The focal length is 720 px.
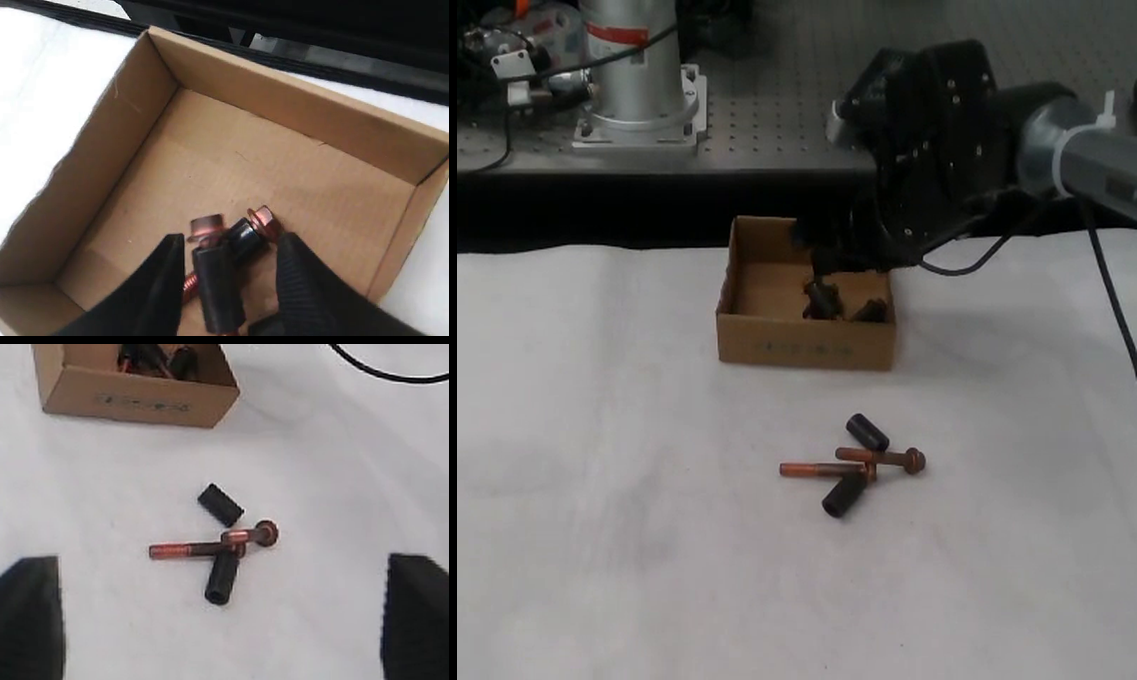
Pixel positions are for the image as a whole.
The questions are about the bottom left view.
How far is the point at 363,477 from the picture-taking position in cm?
69.2

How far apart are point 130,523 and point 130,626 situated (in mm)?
80

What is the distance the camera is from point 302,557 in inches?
23.64

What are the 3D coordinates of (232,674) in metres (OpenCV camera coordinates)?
(0.005, 0.110, 0.514)

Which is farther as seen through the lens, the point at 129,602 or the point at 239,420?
the point at 239,420

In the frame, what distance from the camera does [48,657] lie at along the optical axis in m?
0.114

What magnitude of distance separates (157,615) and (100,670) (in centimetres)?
5.8

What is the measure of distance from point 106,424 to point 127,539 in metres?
0.103

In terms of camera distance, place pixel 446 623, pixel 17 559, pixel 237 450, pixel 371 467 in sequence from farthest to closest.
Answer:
pixel 371 467
pixel 237 450
pixel 17 559
pixel 446 623

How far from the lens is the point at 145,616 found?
50.5 cm

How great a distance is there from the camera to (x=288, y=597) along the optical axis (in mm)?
572

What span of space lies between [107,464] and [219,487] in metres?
0.098

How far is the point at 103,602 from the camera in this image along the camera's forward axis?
496 mm

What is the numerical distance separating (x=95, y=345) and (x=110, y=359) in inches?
0.75

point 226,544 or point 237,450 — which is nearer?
point 226,544

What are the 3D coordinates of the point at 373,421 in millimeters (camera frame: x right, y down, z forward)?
(155, -93, 748)

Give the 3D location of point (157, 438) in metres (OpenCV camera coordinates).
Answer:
(-0.056, -0.061, 0.595)

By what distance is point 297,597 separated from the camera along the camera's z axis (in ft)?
1.893

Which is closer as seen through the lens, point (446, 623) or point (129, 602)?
point (446, 623)

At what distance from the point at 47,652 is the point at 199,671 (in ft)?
1.313

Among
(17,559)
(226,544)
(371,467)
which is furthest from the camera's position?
(371,467)

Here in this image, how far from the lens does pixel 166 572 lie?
531 mm

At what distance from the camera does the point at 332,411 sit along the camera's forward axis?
28.60 inches
